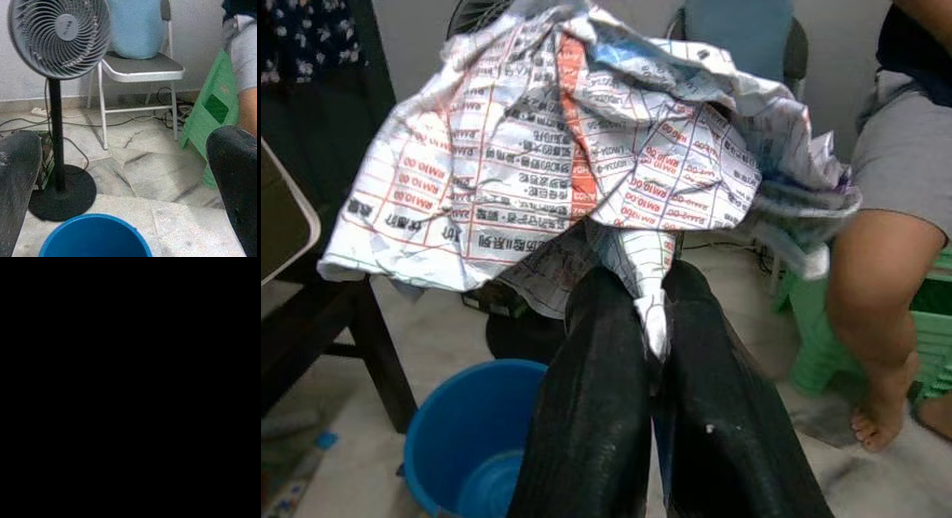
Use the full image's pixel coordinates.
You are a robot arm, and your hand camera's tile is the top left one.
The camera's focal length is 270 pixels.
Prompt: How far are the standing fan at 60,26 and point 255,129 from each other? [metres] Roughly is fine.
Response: approx 0.60 m

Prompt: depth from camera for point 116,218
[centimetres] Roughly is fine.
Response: Point 116,218 sits about 72 cm away.

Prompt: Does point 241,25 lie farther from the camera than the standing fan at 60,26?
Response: Yes

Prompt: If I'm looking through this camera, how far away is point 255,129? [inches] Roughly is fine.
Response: Roughly 31 in from the viewpoint.

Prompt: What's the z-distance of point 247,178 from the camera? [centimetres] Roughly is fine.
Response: 8 cm, roughly.

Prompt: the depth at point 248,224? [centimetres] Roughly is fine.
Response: About 8 cm.

